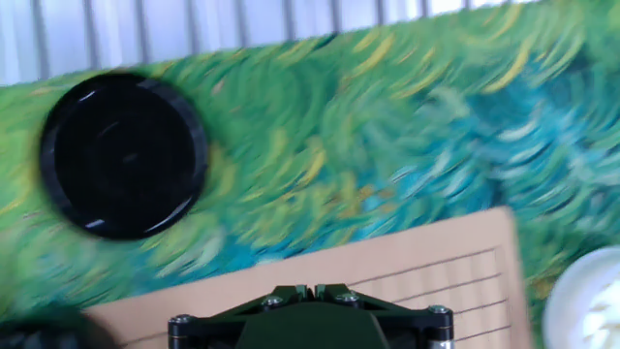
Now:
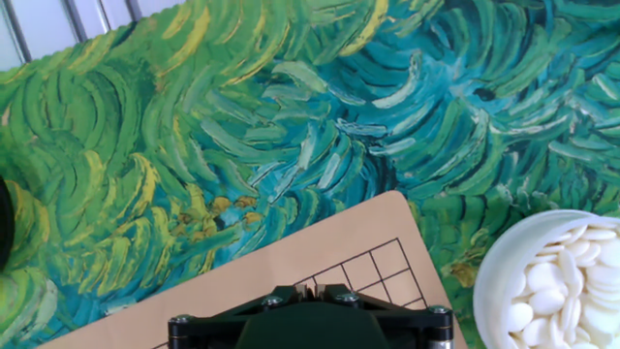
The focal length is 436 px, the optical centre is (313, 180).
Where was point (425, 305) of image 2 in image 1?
[508, 305]
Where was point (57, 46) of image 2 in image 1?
[271, 38]
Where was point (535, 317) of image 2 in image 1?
[604, 326]
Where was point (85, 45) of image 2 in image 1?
[294, 43]
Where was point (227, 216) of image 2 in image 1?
[369, 202]
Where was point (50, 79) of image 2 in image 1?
[261, 63]
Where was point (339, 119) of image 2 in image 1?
[472, 142]
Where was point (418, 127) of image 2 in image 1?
[531, 160]
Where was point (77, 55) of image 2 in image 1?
[286, 49]
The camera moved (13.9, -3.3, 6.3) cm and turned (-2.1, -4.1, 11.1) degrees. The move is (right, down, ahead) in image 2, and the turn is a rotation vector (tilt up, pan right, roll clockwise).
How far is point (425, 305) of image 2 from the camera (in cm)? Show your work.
Same point in image 1: (508, 305)
Lens distortion: small
Corrected for the turn = (508, 305) rotated by (2.1, 4.1, -11.1) degrees = (565, 248)
Parallax in x = 565 - 425 = 140 px
Pixels from centre = 565 - 313 = 252 px
Depth = (focal length * move right - pixels from centre * move ahead) / parallax = (436 * 13.9 - 252 * 6.3) / 140 = (6060.4 - 1587.6) / 140 = 4472.8 / 140 = 31.9 cm
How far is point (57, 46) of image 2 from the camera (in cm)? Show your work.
Same point in image 1: (271, 38)
Lens distortion: small
Corrected for the turn = (271, 38) rotated by (2.1, 4.1, -11.1) degrees = (274, 29)
Parallax in x = 274 - 57 = 217 px
Pixels from centre = 274 - 313 = -39 px
Depth = (focal length * move right - pixels from centre * move ahead) / parallax = (436 * 13.9 - (-39) * 6.3) / 217 = (6060.4 - (-245.7)) / 217 = 6306.1 / 217 = 29.1 cm
